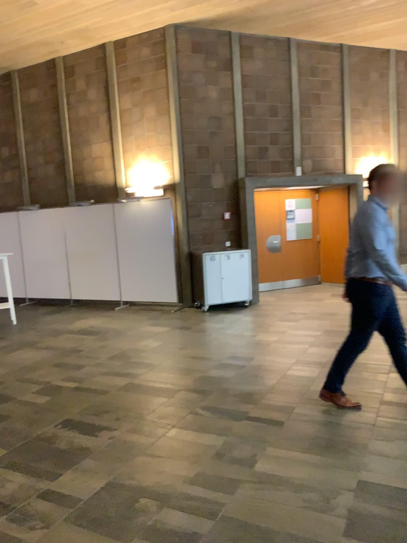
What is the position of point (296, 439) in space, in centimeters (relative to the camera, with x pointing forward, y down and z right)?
(308, 115, 63)

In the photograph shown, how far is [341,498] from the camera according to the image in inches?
95.2

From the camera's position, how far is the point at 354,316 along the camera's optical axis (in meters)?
3.39

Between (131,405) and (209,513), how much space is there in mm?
1587

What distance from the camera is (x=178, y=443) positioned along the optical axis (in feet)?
10.2

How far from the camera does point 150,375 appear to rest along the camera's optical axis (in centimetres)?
450

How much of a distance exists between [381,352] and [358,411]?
1.13 metres

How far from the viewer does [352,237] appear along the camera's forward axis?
333 cm

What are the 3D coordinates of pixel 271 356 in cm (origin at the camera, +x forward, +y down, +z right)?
(489, 93, 72)

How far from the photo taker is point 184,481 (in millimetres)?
2650

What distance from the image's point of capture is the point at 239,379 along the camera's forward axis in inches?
168

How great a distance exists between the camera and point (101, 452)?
3.05 metres

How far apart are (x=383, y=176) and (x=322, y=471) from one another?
2017 mm

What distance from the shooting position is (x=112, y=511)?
243cm

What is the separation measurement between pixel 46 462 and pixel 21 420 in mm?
836

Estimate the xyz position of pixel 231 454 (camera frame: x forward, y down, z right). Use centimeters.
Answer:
(293, 119, 17)
